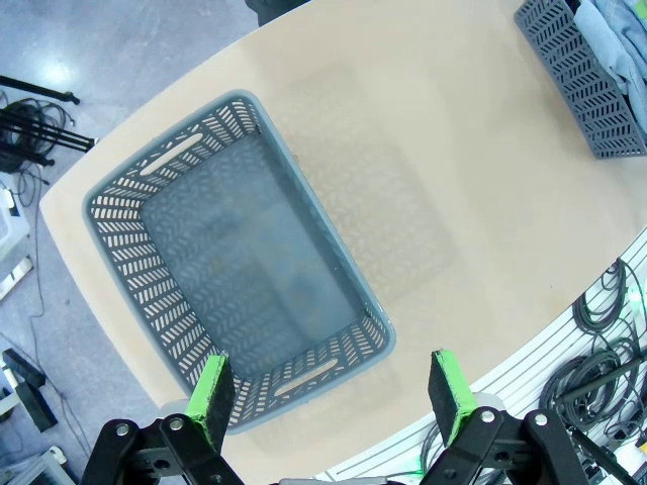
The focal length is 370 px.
I want the one farther from the camera, point (611,179) or point (216,130). Return JSON.
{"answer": "point (611,179)"}
I want the one farther from the camera, point (301,92) or point (70,292). Return JSON.
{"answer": "point (70,292)"}
I want the one farther from the camera, point (186,55) or point (185,384). Return JSON.
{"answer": "point (186,55)"}
I'd like the distance from the camera to point (8,302). Answer in centimetres. Return JSON.
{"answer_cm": 133.8}
What is the Euclidean distance between point (185,384) and point (301,92)? Answer in centimetres. Return JSON.
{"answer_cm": 38.1}
Now find how far point (186,55) is from point (611,179). Answer in centimetres. Return JSON.
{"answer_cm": 147.1}
What's the spatial distance between point (8,302) and point (70,292)? Answer in centimetres. Return JSON.
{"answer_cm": 47.3}
